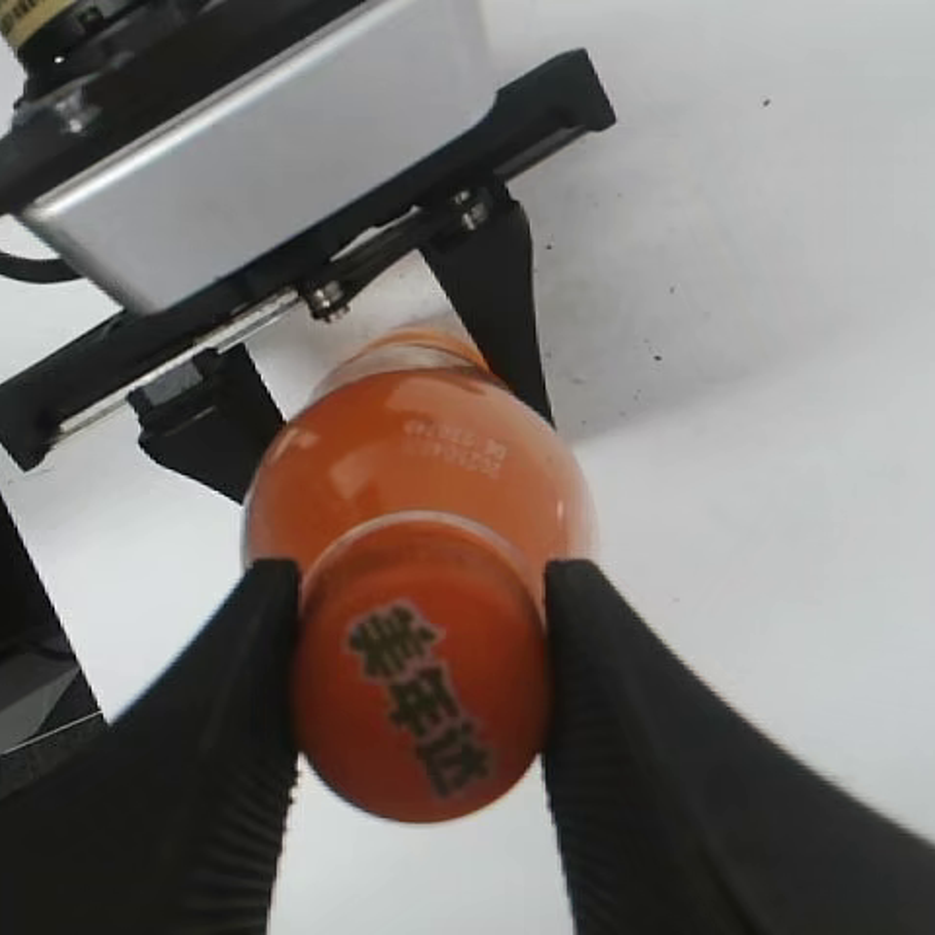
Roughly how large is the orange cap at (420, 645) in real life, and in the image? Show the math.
Physical span ≈ 3.4 cm
Edges: (420, 519), (420, 821)
Span in the image = 821 - 519 = 302 px
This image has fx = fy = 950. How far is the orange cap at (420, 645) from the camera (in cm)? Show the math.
Depth = focal length * physical span / span in the image = 950 * 3.4 / 302 = 10.7 cm
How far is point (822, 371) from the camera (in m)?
0.328
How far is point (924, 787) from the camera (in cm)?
34.6
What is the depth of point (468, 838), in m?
0.345
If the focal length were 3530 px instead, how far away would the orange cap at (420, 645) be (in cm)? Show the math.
Depth = focal length * physical span / span in the image = 3530 * 3.4 / 302 = 39.7 cm
